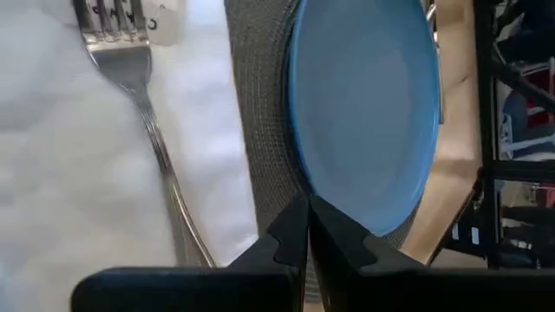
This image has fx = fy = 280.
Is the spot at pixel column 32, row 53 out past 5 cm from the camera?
yes
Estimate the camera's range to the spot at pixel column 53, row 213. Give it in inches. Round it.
The spot at pixel column 53, row 213 has a depth from the camera of 5 in.
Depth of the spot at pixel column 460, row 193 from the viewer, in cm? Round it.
The range from the camera to the spot at pixel column 460, row 193 is 52 cm.
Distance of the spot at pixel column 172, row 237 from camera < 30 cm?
yes
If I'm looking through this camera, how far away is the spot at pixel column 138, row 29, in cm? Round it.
The spot at pixel column 138, row 29 is at a depth of 14 cm.
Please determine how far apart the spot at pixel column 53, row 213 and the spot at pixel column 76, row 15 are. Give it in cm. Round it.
The vector from the spot at pixel column 53, row 213 to the spot at pixel column 76, row 15 has a length of 9 cm.
